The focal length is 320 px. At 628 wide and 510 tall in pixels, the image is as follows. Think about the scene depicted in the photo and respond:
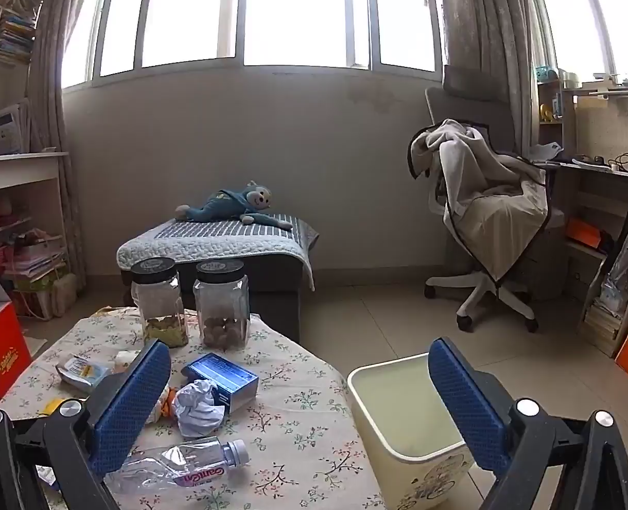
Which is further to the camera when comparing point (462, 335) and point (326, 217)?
point (326, 217)

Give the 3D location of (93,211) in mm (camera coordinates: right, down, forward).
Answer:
(-1073, -212, 1271)

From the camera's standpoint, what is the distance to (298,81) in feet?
3.981

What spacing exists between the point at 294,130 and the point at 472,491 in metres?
1.376

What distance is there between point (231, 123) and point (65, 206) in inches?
35.69

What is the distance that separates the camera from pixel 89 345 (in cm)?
51.2

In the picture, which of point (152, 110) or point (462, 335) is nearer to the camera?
point (462, 335)

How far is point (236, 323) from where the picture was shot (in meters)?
0.553

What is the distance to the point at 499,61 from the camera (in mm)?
1129

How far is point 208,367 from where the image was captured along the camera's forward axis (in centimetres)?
42.8

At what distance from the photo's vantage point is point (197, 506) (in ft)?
0.827

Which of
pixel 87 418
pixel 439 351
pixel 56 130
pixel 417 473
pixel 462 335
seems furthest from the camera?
pixel 56 130

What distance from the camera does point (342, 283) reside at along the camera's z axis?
1.323m

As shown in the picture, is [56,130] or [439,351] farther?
[56,130]

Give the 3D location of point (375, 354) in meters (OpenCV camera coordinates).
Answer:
(0.181, 0.291, 0.886)

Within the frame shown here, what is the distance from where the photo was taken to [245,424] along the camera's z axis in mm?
376

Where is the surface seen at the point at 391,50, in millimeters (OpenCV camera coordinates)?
(368, -946, 1221)

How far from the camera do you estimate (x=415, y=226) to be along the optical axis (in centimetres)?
152.0

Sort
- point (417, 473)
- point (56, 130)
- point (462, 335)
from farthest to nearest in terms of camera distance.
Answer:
point (56, 130) → point (462, 335) → point (417, 473)

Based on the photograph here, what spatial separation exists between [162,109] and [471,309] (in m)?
1.481

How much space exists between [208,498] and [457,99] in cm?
140.9

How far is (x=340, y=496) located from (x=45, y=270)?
1.383m

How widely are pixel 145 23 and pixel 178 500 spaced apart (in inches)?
65.83
